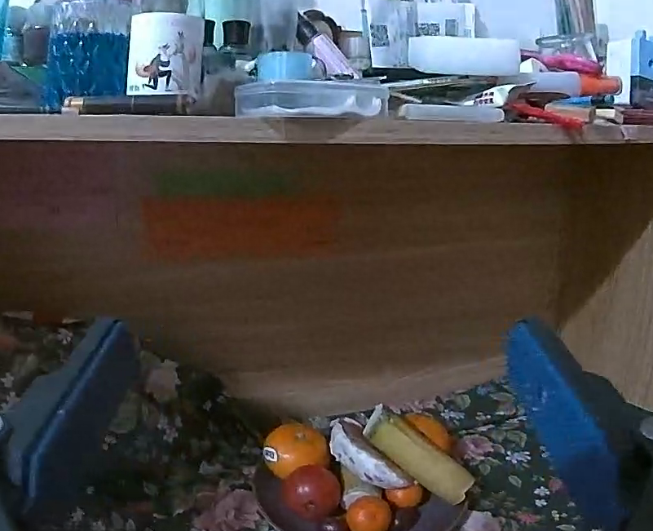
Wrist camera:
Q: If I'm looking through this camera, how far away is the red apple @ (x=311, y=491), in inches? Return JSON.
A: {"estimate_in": 15.3}
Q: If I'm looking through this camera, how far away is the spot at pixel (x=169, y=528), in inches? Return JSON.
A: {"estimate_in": 14.8}
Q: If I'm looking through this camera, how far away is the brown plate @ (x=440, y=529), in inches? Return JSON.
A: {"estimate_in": 14.7}
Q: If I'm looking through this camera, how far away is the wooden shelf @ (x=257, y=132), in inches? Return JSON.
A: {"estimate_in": 11.1}
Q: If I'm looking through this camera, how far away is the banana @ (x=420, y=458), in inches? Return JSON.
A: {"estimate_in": 15.8}
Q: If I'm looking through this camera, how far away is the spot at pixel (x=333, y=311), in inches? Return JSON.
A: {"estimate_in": 22.3}
